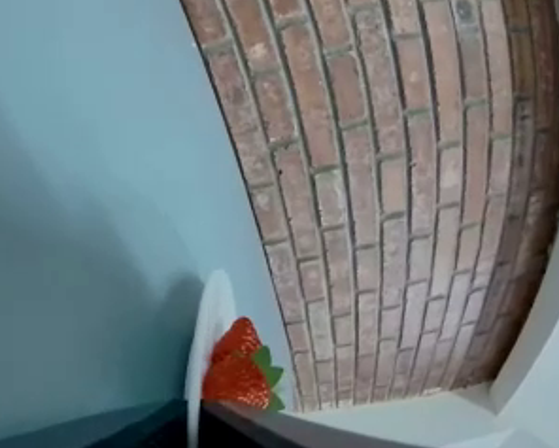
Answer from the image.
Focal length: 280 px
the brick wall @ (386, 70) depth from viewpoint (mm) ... 449
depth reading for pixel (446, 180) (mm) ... 539
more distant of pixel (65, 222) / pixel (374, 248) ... pixel (374, 248)
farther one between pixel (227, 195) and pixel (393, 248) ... pixel (393, 248)
